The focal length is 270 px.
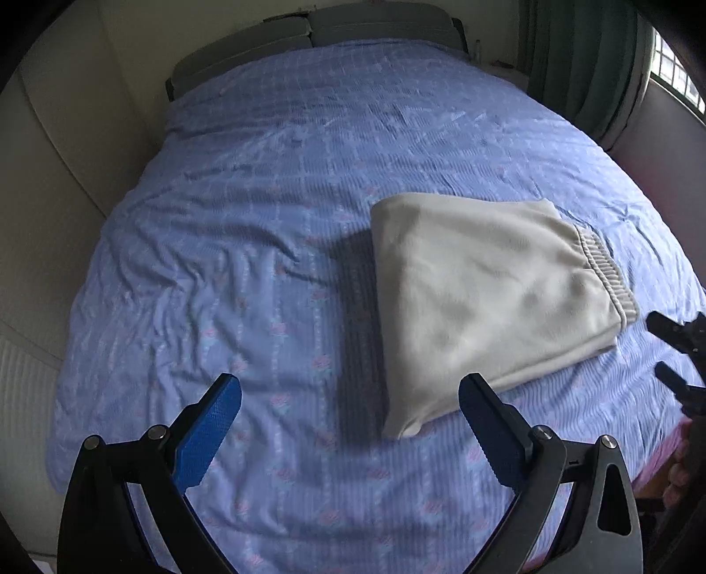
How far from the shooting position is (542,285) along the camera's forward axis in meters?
0.247

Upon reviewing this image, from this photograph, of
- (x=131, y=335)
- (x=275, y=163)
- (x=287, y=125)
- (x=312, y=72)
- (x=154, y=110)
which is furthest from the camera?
(x=154, y=110)

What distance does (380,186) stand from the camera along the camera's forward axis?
1.329 ft

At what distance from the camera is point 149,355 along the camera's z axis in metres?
0.333

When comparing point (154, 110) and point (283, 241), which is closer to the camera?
point (283, 241)

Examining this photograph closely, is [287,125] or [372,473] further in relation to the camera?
[287,125]

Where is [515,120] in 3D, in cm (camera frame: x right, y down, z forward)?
(46.4, -50.1, 52.6)

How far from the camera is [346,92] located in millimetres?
679

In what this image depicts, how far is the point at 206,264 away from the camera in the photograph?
39.2 centimetres

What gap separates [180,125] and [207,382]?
1163mm

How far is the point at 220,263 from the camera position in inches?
15.22

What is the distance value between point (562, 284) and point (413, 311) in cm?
18.8

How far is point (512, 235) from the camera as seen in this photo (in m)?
0.267

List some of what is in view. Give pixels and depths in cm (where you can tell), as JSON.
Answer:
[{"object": "blue bedspread", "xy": [264, 247], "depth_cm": 38.4}, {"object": "grey headboard", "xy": [318, 39]}]

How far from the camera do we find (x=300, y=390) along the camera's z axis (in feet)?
0.936

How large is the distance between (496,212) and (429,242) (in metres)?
0.104

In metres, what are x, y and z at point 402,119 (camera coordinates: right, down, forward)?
(0.127, -0.425, 0.529)

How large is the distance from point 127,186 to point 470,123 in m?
1.917
